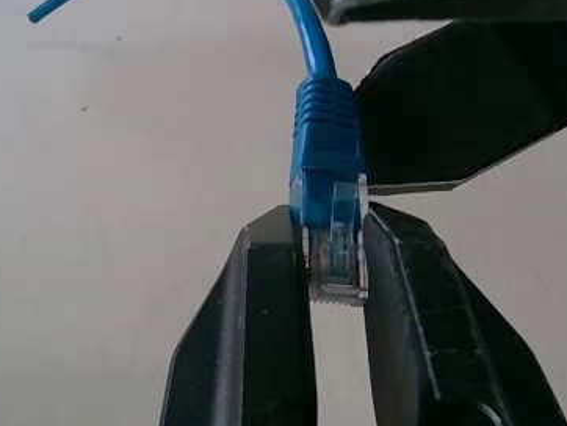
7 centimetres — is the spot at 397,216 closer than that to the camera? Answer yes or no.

no

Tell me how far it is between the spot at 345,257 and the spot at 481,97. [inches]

~2.0 inches

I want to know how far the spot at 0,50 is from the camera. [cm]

~25.8 centimetres

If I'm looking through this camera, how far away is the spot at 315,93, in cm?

~11.6 centimetres

